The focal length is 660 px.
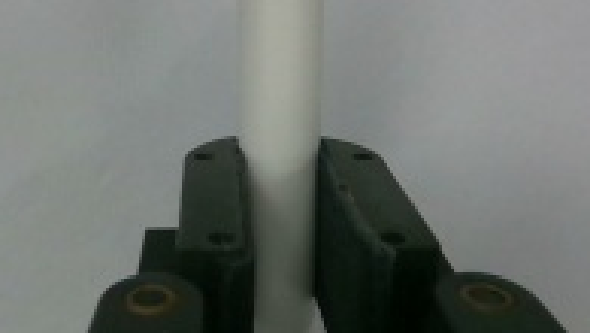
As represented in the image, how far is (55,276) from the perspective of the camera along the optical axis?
0.144 metres

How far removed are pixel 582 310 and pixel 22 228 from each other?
4.80 inches

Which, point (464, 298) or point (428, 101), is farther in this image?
point (428, 101)

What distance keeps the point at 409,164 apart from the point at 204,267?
0.085m

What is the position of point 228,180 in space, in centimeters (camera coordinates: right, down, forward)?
(-0.9, 0.2, 8.4)

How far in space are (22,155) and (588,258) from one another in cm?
12.6

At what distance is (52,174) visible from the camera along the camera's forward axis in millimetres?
146

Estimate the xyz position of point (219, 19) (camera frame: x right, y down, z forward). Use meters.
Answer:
(-0.018, -0.034, 0.151)

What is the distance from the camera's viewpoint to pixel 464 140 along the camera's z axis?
0.147m

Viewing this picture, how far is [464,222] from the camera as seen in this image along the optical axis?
0.475 feet

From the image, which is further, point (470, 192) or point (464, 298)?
point (470, 192)

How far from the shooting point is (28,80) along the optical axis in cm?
14.9

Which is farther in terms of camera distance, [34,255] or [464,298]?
[34,255]

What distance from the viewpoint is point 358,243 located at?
75 millimetres

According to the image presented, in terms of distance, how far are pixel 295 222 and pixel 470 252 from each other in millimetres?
66

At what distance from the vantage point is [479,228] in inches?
5.69

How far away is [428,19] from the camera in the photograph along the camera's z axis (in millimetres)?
150

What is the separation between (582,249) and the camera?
5.66 inches

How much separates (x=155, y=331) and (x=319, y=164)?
0.037 meters

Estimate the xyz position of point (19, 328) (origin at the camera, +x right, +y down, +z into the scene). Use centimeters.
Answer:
(-6.2, 3.6, 14.2)

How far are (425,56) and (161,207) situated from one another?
6.8 cm
